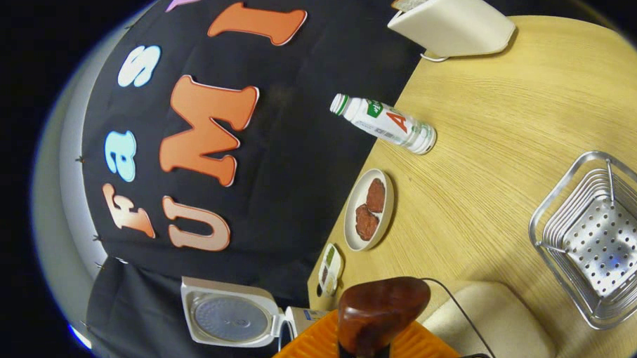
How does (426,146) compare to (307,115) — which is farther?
(307,115)

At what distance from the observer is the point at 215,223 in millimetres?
839

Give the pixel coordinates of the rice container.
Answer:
(508, 331)

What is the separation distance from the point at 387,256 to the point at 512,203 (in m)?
0.282

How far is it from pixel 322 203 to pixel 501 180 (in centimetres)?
65.7

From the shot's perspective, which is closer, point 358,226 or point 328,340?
point 328,340

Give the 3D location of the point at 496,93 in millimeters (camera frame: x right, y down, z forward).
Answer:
(254, -162, 240)

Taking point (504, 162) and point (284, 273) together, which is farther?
point (284, 273)

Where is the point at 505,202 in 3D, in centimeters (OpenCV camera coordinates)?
(21.5, 2.4, 19.4)

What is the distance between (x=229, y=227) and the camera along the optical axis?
854 mm

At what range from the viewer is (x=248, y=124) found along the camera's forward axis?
66.3 cm

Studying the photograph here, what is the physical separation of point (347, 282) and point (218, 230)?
60.3 cm

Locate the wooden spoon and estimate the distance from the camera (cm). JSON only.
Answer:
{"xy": [383, 312], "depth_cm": 6.4}

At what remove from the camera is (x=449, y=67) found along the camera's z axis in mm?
372

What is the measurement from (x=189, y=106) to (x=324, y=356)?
2.534 feet

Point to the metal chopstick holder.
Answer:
(605, 237)

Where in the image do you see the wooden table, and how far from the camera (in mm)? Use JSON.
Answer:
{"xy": [508, 139], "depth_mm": 210}

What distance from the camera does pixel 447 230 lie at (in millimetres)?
276

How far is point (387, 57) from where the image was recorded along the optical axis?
0.581m

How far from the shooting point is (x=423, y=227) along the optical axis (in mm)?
333

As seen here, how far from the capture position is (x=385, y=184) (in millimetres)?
492
